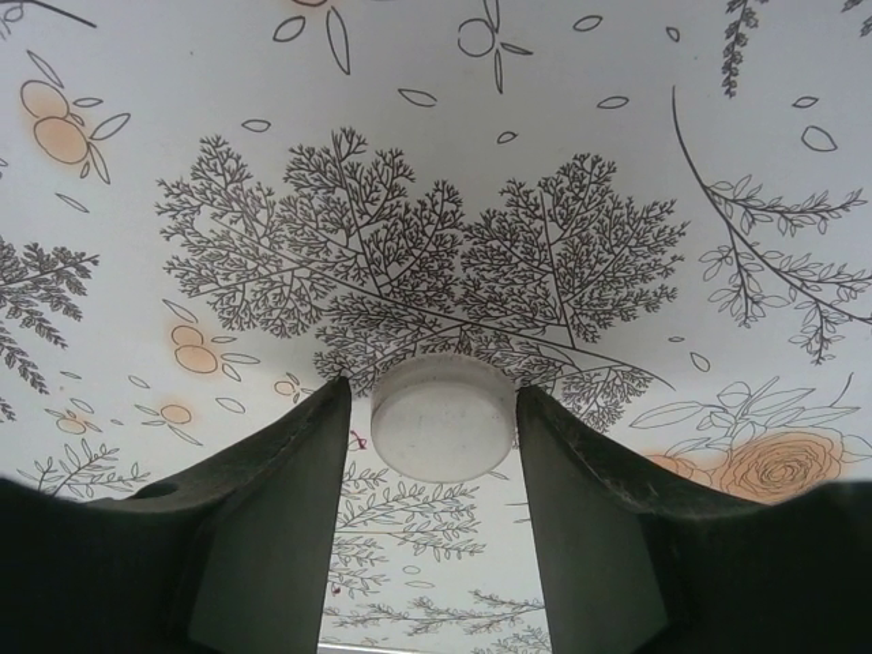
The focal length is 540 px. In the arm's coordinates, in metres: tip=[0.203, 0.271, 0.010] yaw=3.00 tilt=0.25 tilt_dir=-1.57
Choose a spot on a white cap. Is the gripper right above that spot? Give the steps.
White cap: at (443, 408)
Spot straight below the gripper: (432, 393)
Error right in the picture ≈ 0.003 m
Error up in the picture ≈ 0.006 m, after correcting for the viewing angle (in raw pixels, the point is below the landing spot)
Picture right, in the arm's axes = (cos(yaw), sin(yaw)) = (cos(3.00), sin(3.00)) = (-0.990, 0.141)
Picture up, in the arm's axes = (-sin(yaw), cos(yaw)) = (-0.141, -0.990)
Move = error right · picture right + error up · picture up = 0.003 · (-0.990, 0.141) + 0.006 · (-0.141, -0.990) = (-0.004, -0.006) m
New position = tip + move = (0.203, 0.271) + (-0.004, -0.006) = (0.199, 0.265) m
Length of the move = √((-0.004)² + (-0.006)²) = 0.007 m
Lined up (within 0.02 m)? 0.007 < 0.02, so yes
